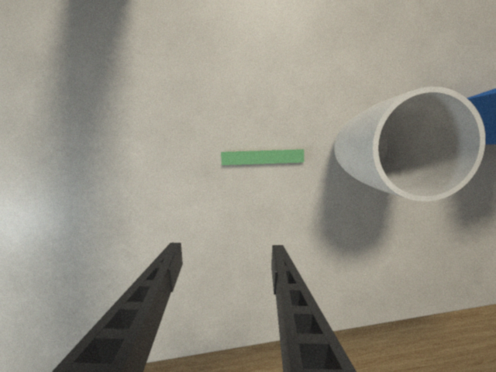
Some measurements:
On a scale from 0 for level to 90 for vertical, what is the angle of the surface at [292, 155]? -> 0 deg
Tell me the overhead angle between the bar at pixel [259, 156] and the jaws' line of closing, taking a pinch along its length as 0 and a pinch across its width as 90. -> 3 deg
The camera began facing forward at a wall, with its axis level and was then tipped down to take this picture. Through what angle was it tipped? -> 83 deg
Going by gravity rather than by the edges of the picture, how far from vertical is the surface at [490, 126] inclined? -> 0 deg
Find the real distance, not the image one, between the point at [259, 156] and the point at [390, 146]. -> 16.0 cm
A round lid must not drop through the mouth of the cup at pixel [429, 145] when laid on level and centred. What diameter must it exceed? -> 8.2 cm
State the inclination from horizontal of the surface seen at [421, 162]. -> 86 deg
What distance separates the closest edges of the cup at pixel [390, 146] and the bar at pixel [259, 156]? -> 3.7 cm
